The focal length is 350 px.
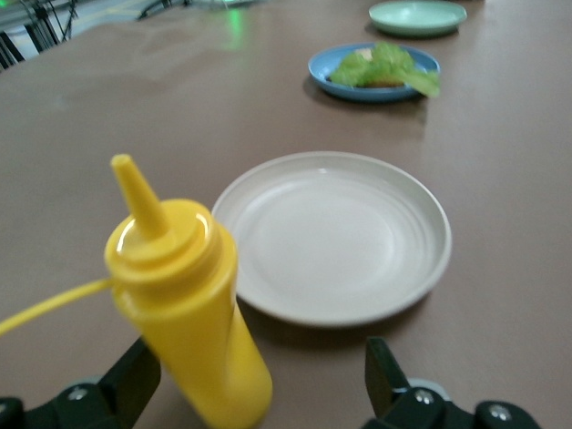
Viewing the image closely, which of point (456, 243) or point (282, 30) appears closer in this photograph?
point (456, 243)

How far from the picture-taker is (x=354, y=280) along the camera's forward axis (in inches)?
10.70

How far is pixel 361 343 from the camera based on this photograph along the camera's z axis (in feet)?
0.788

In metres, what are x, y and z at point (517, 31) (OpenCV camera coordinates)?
(0.463, -0.366, 0.695)

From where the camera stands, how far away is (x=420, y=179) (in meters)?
0.368

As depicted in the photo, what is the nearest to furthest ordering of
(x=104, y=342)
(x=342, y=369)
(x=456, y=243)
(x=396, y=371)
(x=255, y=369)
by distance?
(x=396, y=371), (x=255, y=369), (x=342, y=369), (x=104, y=342), (x=456, y=243)

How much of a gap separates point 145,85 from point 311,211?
0.430 m

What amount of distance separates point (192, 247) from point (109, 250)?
0.031 m

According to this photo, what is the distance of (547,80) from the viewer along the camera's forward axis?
1.719ft

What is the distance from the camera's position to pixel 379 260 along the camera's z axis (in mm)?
285

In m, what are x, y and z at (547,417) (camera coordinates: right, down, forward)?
(0.151, 0.117, 0.200)

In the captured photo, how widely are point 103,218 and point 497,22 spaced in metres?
0.856

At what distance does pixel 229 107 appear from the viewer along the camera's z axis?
51.4 cm

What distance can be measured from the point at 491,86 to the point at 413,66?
0.137 metres

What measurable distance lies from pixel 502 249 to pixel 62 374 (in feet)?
1.138

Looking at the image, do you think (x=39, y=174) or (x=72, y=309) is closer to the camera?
(x=72, y=309)

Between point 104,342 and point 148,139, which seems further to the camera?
point 148,139

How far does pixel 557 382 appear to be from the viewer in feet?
0.702

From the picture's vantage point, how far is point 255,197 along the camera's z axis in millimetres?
341

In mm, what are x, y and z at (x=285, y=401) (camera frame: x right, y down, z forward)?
(0, 115, 216)

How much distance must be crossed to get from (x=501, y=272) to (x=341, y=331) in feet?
0.458

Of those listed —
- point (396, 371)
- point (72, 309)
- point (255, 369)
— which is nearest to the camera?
point (396, 371)

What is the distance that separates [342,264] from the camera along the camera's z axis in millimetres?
285
